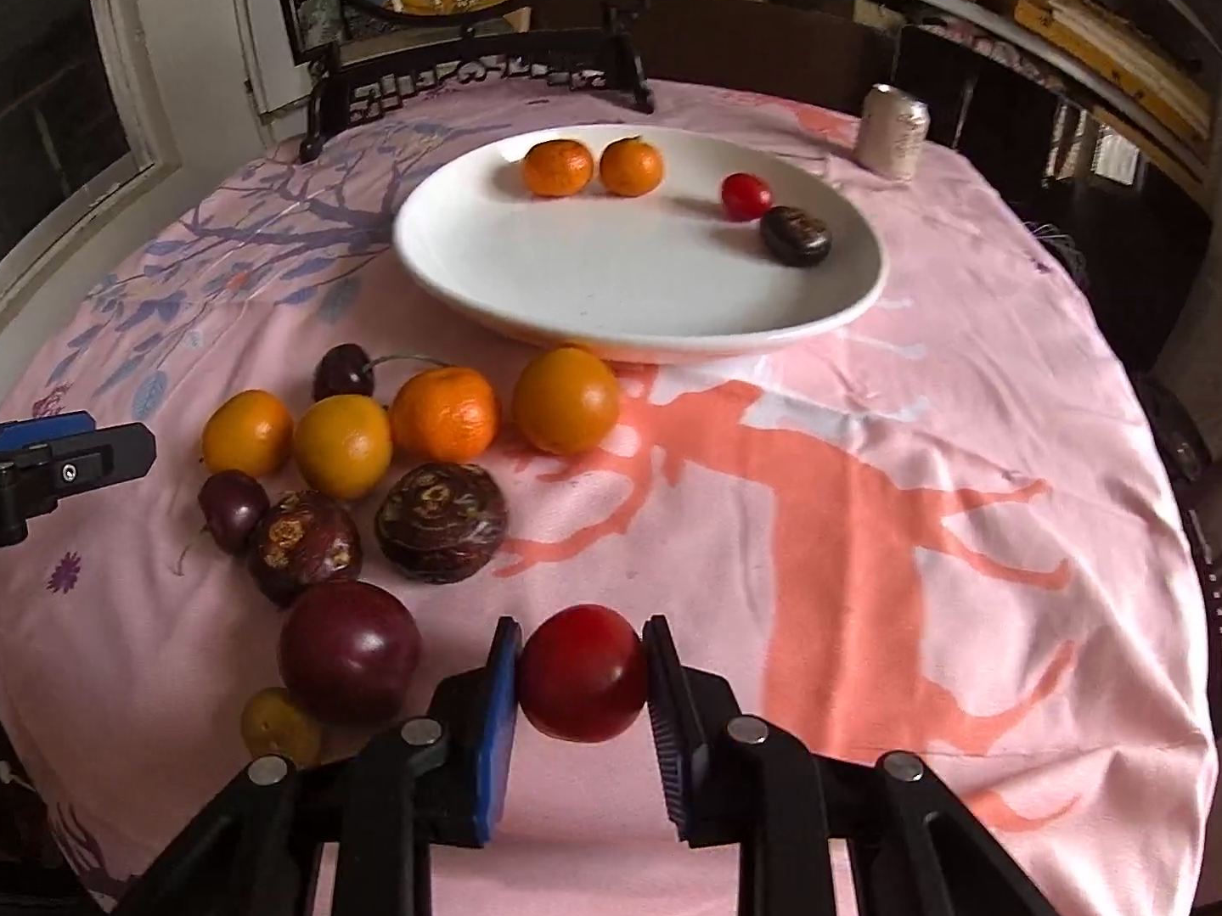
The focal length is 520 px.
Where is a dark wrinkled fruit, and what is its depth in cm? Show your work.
Location: (444, 519)
Edges: (374, 522), (507, 522)
Span in the image = 507 - 374 = 133 px
Actual span: about 4.1 cm
Distance from the camera = focal length * actual span / span in the image = 520 * 4.1 / 133 = 16.0 cm
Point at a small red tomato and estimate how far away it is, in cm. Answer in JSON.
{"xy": [581, 668], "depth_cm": 10.2}
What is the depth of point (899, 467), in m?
0.179
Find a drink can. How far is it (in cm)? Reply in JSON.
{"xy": [892, 132], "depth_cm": 32.7}
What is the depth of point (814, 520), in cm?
16.8
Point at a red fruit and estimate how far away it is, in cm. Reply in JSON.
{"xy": [349, 645], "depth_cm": 11.4}
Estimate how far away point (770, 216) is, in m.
0.240
